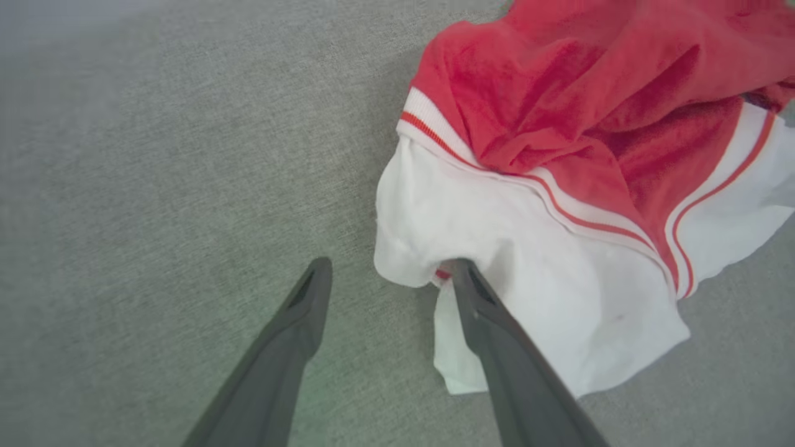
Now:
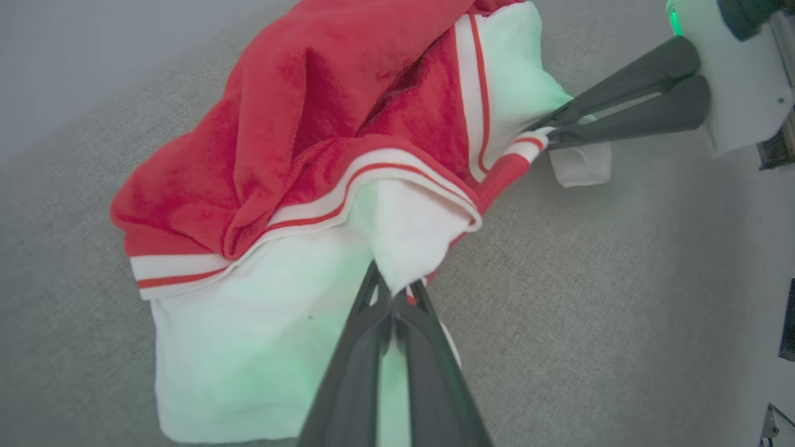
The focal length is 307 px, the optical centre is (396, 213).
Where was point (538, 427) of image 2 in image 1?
[724, 352]
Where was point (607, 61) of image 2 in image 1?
out of view
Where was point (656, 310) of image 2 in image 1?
out of view
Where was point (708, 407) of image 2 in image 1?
out of view
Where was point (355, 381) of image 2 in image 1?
on the gripper
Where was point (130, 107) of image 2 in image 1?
out of view
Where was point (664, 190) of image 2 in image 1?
out of view
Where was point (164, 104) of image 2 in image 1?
out of view
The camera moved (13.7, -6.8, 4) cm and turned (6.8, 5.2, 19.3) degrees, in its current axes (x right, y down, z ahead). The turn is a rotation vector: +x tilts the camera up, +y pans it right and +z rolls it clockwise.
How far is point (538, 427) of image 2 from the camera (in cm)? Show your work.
Same point in image 1: (724, 352)
Lens distortion: too large to triangulate
Depth by eye ~ 14.9 cm
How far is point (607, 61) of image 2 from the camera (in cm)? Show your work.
Same point in image 1: out of view, so can't triangulate
Depth by eye ~ 29.1 cm
